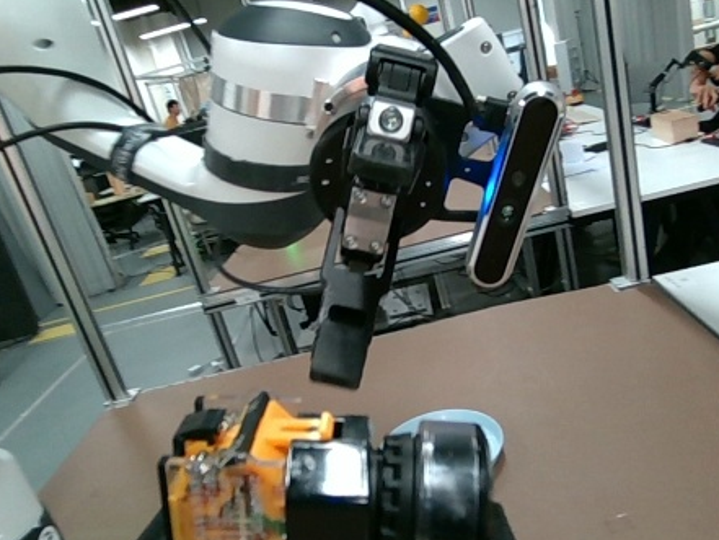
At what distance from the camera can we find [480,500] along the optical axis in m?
0.12

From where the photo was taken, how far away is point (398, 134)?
327 millimetres

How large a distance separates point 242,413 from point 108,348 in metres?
1.40

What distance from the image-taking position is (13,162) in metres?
1.23

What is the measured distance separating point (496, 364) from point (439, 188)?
0.82 m

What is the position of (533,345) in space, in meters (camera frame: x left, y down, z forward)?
(-0.325, 0.140, 1.160)

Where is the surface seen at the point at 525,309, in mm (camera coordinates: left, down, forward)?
(-352, 83, 1321)

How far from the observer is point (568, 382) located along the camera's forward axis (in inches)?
39.82

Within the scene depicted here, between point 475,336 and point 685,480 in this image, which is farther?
point 475,336

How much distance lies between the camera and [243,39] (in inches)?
15.03

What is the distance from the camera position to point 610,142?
124.2 centimetres

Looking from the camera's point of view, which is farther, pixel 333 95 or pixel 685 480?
pixel 685 480

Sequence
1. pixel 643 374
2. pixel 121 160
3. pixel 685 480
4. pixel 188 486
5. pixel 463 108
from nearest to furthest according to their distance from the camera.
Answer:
1. pixel 188 486
2. pixel 463 108
3. pixel 121 160
4. pixel 685 480
5. pixel 643 374

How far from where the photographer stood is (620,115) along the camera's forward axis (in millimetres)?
1211

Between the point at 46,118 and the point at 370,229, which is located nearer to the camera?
the point at 370,229

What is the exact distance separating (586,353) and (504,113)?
0.83 meters

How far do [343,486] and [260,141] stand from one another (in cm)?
30.3

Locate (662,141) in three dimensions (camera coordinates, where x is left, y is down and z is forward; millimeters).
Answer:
(-1262, -535, 2598)

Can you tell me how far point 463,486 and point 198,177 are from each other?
355 mm

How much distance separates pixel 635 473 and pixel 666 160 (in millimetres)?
1880

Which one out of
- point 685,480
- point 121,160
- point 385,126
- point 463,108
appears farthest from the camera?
point 685,480

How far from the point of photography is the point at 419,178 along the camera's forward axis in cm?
34.9

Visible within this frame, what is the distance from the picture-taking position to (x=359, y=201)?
0.35 m
